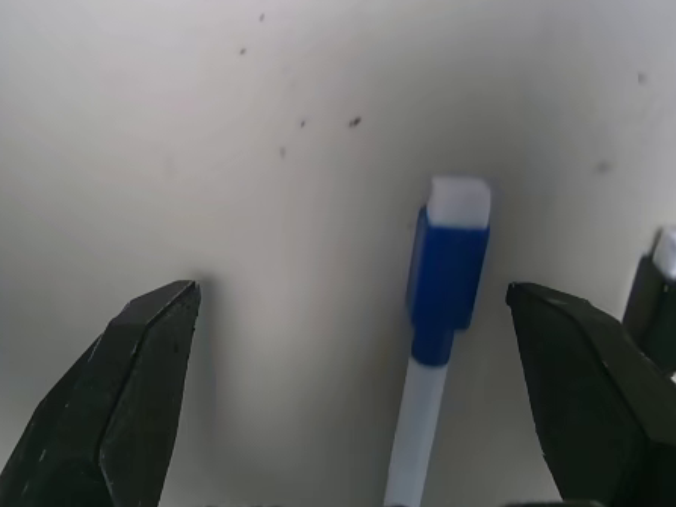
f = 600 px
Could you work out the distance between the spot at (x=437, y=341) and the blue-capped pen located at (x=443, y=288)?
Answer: 1.4 cm.
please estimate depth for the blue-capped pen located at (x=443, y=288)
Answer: 13.0 cm.
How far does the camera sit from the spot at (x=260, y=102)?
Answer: 11.4 cm.
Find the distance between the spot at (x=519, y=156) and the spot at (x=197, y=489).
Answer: 11.9 cm.
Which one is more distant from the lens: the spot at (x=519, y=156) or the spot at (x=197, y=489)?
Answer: The spot at (x=197, y=489).
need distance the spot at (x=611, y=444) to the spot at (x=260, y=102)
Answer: 8.2 cm.
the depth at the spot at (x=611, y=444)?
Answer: 8.6 cm.
